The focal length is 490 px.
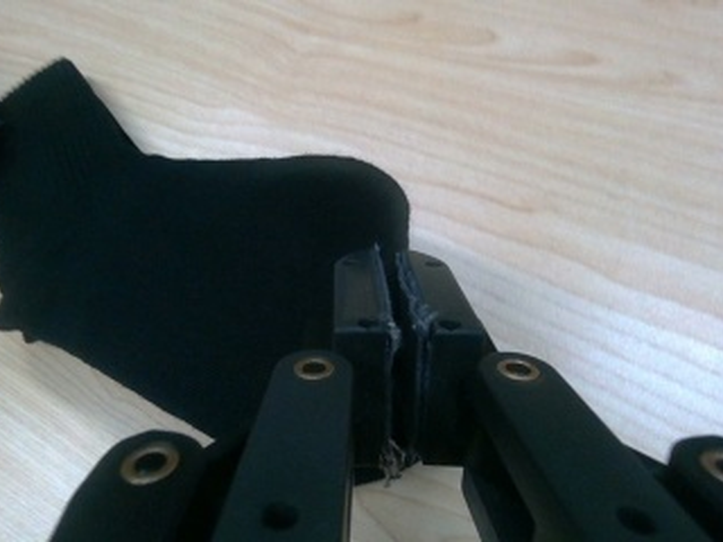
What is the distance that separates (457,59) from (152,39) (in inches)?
6.73

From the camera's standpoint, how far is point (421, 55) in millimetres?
253

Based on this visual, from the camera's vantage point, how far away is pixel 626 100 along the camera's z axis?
0.23m

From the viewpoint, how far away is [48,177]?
22.4cm

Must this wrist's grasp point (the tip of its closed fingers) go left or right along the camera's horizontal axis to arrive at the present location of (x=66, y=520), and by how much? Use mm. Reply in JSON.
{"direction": "left", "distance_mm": 34}

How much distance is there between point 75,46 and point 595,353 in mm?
312

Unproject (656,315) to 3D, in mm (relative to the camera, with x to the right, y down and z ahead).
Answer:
(108, 16, 185)

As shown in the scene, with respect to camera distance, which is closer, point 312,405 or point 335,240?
point 312,405

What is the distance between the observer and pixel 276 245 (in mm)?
201

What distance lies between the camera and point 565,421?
0.06 m

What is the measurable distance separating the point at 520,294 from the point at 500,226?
31mm

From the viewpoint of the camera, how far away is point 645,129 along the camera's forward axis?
0.22 metres

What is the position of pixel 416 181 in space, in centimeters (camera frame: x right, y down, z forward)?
(2.4, -3.9, 21.8)

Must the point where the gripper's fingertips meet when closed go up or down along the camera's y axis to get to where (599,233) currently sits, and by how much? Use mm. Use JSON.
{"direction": "up", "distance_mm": 21}

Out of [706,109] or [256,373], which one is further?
[706,109]

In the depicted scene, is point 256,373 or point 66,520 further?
point 256,373

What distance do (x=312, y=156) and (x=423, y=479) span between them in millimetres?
139

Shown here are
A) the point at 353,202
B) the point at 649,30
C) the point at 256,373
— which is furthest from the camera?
the point at 649,30

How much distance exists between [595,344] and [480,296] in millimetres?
44

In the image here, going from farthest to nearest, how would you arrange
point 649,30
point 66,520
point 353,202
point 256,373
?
point 649,30, point 353,202, point 256,373, point 66,520

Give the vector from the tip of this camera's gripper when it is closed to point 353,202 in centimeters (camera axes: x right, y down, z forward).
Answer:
(-0.7, -3.5, 8.9)

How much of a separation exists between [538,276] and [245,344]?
11.7cm

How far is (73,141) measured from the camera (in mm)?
230

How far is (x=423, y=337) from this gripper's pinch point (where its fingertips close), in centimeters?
3.3

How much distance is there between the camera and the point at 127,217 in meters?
0.21

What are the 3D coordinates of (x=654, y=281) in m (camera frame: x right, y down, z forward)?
(0.111, 0.004, 0.191)

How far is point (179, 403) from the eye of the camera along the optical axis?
178 millimetres
